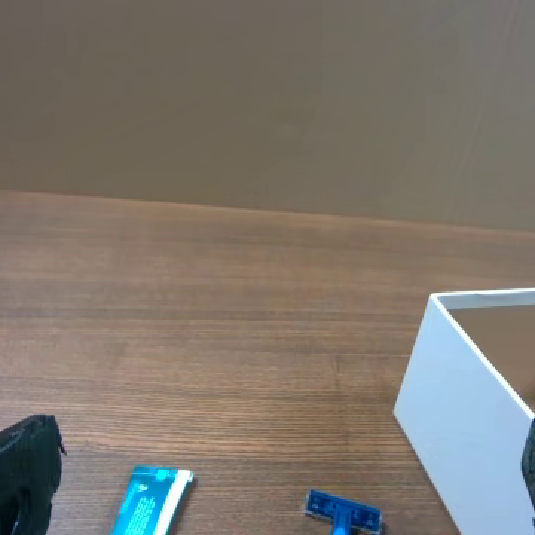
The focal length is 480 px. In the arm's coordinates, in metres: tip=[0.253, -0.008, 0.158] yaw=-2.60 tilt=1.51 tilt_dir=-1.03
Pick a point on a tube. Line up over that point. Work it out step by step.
Tube: at (153, 500)
Going straight down, the gripper lands: below the picture
Offset right in the picture ≈ -0.054 m
Offset up in the picture ≈ 0.092 m
Picture right, in the arm's axes = (cos(yaw), sin(yaw)) = (cos(-2.60), sin(-2.60)) = (-0.857, -0.516)
Picture up, in the arm's axes = (-sin(yaw), cos(yaw)) = (0.516, -0.857)
Move = offset right × picture right + offset up × picture up = -0.054 × (-0.857, -0.516) + 0.092 × (0.516, -0.857) = (0.094, -0.051) m
Target = tip + move = (0.253, -0.008) + (0.094, -0.051) = (0.347, -0.059) m
Distance to move = √(0.094² + (-0.051)²) = 0.107 m
Already lined up (within 0.02 m)? 0.107 ≥ 0.02, so no
